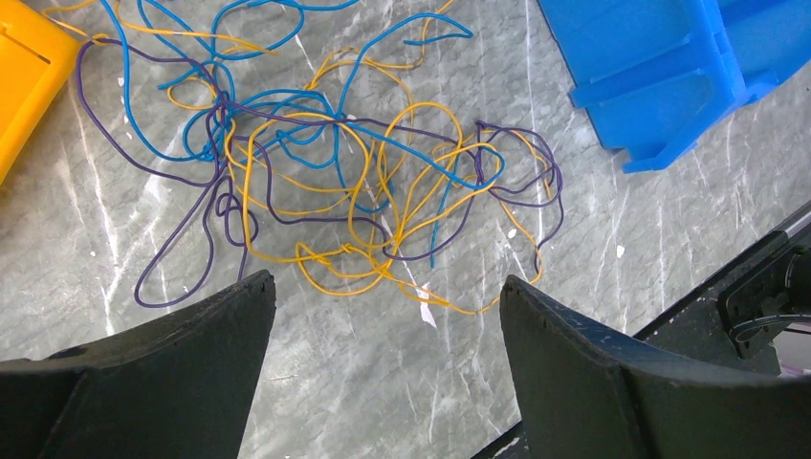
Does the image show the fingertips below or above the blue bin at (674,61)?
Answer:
below
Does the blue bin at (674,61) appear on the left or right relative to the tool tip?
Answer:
right
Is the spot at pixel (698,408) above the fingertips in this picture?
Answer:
no
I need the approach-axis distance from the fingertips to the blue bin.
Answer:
14.7 centimeters
